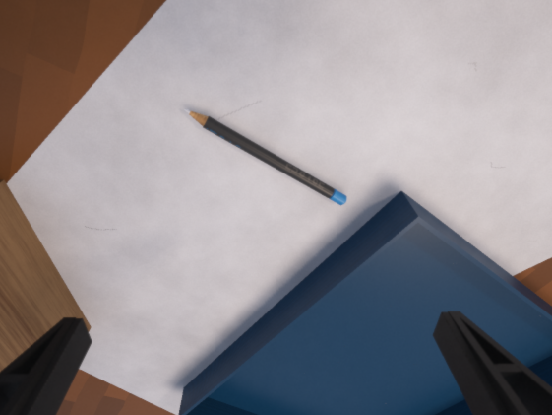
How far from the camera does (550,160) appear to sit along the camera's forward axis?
218 mm

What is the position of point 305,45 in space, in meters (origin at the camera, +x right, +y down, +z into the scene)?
(0.015, -0.083, 0.176)

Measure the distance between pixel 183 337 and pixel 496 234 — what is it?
10.57 inches

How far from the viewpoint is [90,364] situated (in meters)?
0.32

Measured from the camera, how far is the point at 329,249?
25.4 cm

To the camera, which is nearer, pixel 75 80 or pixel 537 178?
pixel 75 80

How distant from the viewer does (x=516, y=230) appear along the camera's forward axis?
249 millimetres

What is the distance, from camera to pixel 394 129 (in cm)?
20.3

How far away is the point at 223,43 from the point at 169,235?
0.434 feet

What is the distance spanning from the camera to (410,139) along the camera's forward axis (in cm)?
20.7

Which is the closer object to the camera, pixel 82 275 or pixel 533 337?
pixel 82 275

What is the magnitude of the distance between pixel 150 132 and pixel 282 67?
0.09 meters

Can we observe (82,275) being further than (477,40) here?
Yes

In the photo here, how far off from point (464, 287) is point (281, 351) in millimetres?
167

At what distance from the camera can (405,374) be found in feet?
1.13

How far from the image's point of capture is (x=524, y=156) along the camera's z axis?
21.6 centimetres

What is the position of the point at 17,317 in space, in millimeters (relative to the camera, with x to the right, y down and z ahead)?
(-166, 71, 216)
